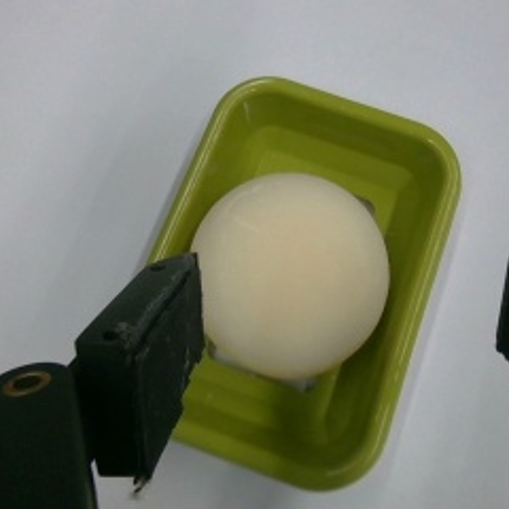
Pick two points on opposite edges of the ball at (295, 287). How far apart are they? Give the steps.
True span ≈ 6.7 cm
Endpoints: (278, 174), (309, 380)
Apparent span = √((309 - 278)² + (380 - 174)²) = 208 px
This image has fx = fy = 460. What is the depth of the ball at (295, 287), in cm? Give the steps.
Distance from the camera = focal length × true span / apparent span = 460 × 6.7 / 208 = 14.8 cm
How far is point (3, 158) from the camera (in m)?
0.196
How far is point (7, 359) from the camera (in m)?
0.177
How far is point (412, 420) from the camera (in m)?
0.175
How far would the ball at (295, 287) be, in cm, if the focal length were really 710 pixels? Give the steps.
Distance from the camera = focal length × true span / apparent span = 710 × 6.7 / 208 = 22.9 cm
